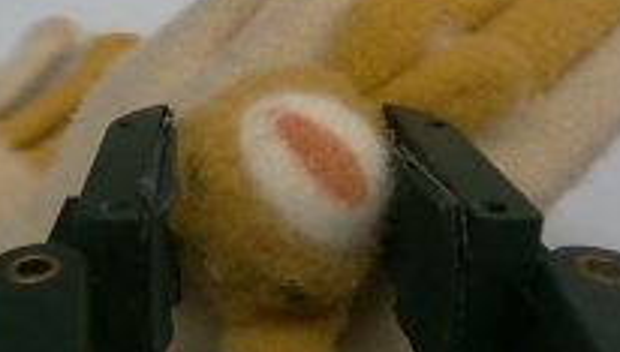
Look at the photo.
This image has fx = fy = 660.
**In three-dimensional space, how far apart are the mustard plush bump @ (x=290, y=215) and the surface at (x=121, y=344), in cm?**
roughly 2.8 cm

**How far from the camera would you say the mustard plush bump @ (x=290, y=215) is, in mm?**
roughly 90 mm

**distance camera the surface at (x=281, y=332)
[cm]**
roughly 9.3 cm

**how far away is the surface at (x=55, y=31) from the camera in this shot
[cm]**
roughly 25.1 cm

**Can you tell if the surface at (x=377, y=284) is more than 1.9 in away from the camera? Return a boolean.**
true

